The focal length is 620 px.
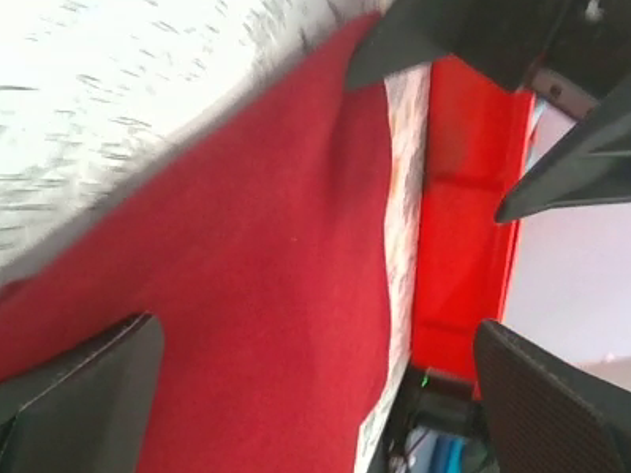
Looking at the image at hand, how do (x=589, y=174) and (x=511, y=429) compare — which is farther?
(x=589, y=174)

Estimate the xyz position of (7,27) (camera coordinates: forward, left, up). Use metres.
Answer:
(0.111, 0.055, 0.037)

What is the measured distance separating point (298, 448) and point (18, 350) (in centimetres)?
15.6

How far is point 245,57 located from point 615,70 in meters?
0.166

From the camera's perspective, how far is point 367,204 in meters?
0.313

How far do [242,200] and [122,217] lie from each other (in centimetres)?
5.0

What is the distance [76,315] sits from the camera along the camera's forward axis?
13.1cm

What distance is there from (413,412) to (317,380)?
391mm

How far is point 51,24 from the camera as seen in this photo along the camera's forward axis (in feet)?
0.393

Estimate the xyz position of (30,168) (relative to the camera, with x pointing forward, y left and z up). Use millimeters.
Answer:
(121, 55, 13)

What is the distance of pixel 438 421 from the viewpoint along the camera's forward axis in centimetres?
62.1

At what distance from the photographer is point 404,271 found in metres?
0.500

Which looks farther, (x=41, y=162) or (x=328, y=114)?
(x=328, y=114)

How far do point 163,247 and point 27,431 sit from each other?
7.6 cm

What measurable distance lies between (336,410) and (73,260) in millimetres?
193

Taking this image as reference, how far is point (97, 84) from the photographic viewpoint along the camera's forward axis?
0.441ft

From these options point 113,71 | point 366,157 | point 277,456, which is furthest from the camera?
point 366,157

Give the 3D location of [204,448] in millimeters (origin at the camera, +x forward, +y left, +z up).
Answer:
(183, 33, -63)

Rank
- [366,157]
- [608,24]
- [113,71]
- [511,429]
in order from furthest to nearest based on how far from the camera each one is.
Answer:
[366,157] > [608,24] > [113,71] > [511,429]

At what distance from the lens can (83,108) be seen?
0.131 metres

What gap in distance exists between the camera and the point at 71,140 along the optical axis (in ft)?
0.425

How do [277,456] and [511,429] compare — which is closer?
[511,429]

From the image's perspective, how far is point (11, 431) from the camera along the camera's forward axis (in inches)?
3.17
